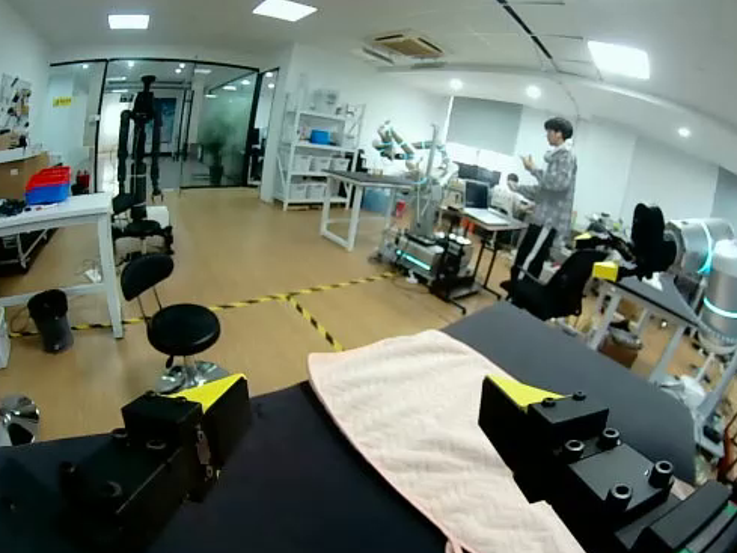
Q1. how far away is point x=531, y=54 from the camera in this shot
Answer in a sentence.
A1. The distance between the lens and point x=531, y=54 is 2.12 m.

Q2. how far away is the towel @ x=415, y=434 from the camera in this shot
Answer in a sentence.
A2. The distance between the lens and the towel @ x=415, y=434 is 0.39 m.

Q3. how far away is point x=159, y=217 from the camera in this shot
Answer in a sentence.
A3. The distance between the lens and point x=159, y=217 is 2.18 m.

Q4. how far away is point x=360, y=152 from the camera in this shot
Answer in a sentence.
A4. The distance between the lens and point x=360, y=152 is 3.97 m.

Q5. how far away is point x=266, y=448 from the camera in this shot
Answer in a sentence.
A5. The distance between the lens and point x=266, y=448 is 0.33 m.

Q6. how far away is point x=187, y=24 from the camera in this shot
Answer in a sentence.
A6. The distance between the lens and point x=187, y=24 is 2.26 m.

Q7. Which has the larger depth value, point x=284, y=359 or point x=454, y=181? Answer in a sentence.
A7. Between point x=284, y=359 and point x=454, y=181, the more distant from the lens is point x=454, y=181.

